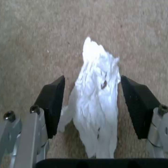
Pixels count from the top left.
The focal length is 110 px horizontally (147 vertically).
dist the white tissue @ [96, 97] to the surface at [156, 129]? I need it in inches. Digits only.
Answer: 2.3
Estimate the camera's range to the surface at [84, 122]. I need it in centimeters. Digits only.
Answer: 11.2
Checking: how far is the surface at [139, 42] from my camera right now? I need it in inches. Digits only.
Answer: 6.1
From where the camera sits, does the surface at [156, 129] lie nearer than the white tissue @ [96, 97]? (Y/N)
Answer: Y
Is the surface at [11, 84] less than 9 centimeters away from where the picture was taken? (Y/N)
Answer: N
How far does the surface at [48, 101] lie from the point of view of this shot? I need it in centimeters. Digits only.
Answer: 8.7
